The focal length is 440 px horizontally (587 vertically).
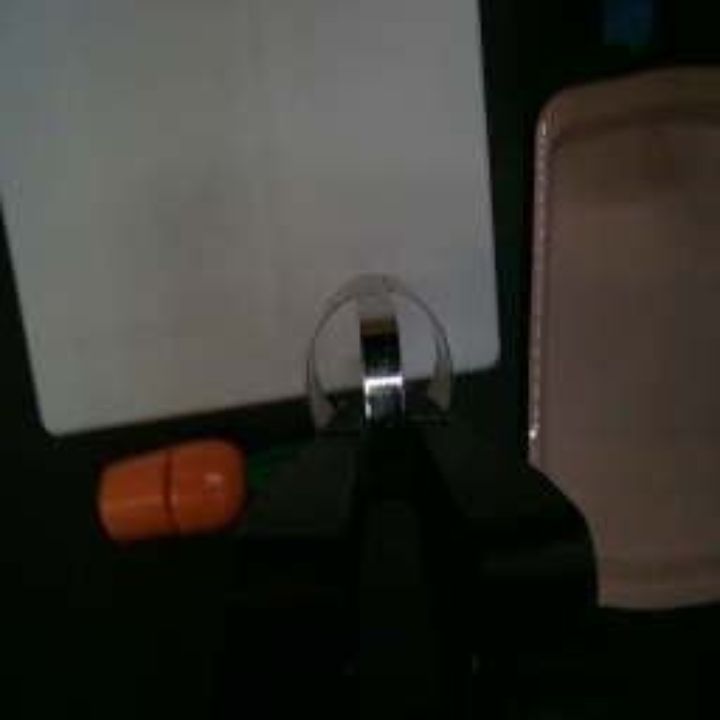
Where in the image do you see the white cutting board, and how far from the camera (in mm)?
(243, 184), 238 mm

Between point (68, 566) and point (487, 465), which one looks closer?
point (487, 465)

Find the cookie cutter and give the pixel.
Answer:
(375, 350)

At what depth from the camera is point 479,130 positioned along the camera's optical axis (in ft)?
0.754

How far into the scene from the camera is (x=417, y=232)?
23.5cm

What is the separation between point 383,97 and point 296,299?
9.2 cm

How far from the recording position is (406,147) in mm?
232

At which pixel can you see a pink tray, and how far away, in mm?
(634,310), 234 mm

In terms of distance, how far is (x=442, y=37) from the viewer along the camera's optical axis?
227 millimetres

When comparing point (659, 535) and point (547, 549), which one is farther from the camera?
point (659, 535)

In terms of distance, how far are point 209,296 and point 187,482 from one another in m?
0.076

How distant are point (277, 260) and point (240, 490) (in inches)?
3.77

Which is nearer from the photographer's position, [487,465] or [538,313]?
[487,465]

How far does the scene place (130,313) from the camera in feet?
0.807

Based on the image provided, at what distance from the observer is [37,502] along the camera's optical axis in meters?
0.258

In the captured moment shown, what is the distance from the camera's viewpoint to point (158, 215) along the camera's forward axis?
9.50 inches

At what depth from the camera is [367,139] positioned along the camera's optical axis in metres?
0.233

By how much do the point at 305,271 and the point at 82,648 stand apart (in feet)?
0.714

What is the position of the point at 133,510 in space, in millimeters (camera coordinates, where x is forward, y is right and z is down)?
(238, -122, 61)

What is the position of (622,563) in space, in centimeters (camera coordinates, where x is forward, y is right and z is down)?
(24.3, 14.6, 8.4)
